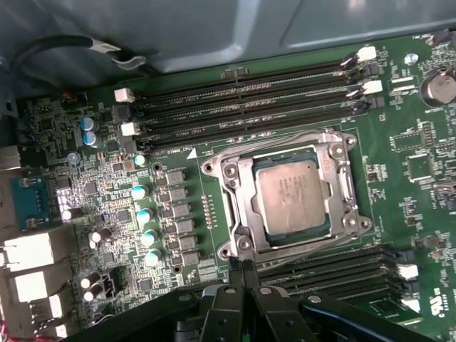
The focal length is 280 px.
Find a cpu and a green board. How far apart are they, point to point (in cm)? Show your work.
Cpu: at (292, 197), depth ≈ 17.8 cm
Green board: at (107, 214), depth ≈ 18.0 cm
Gap in the image plane ≈ 11.8 cm
Depth gap = 18.0 − 17.8 = 0.2 cm
Straight-line distance = √(gap in the image plane² + depth gap²) = √(11.8² + 0.2²) = 11.8 cm
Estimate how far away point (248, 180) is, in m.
0.177
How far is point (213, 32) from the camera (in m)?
0.152
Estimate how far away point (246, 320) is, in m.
0.105
